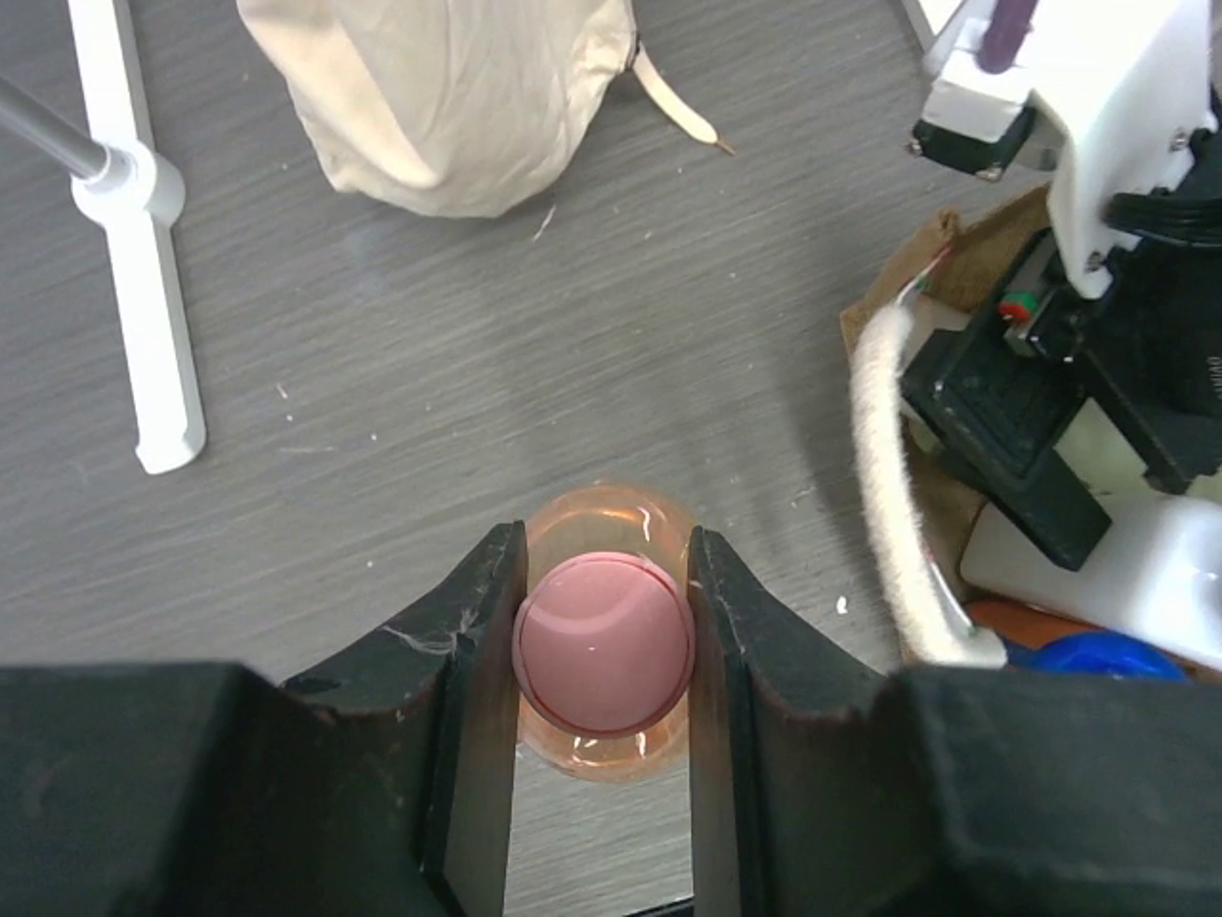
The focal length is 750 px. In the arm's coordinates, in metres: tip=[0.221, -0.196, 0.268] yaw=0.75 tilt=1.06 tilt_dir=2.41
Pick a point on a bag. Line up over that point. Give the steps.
Bag: pixel (440, 106)
Where the gripper would land: (600, 546)
Gap right in the image: about -0.074 m
Gap up in the image: about 0.164 m
Image right, in the arm's axes = (cos(yaw), sin(yaw)) = (cos(0.75), sin(0.75)) = (0.732, 0.682)
Image up, in the arm's axes = (-sin(yaw), cos(yaw)) = (-0.682, 0.732)
Move = gap right * image right + gap up * image up = -0.074 * (0.732, 0.682) + 0.164 * (-0.682, 0.732) = (-0.166, 0.070) m
Target = tip + move = (0.221, -0.196) + (-0.166, 0.070) = (0.055, -0.126) m
Distance to move = sqrt((-0.166)^2 + 0.070^2) = 0.180 m
Already lined up (within 0.02 m)? 0.180 >= 0.02, so no
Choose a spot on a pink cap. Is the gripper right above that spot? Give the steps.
Pink cap: pixel (604, 631)
Where the gripper would land: (600, 546)
Gap right in the image: about 0.007 m
Gap up in the image: about -0.015 m
Image right, in the arm's axes = (cos(yaw), sin(yaw)) = (cos(0.75), sin(0.75)) = (0.732, 0.682)
Image up, in the arm's axes = (-sin(yaw), cos(yaw)) = (-0.682, 0.732)
Move = gap right * image right + gap up * image up = 0.007 * (0.732, 0.682) + (-0.015) * (-0.682, 0.732) = (0.015, -0.006) m
Target = tip + move = (0.221, -0.196) + (0.015, -0.006) = (0.236, -0.202) m
Distance to move = sqrt(0.015^2 + (-0.006)^2) = 0.016 m
Lined up (within 0.02 m)? 0.016 < 0.02, so yes
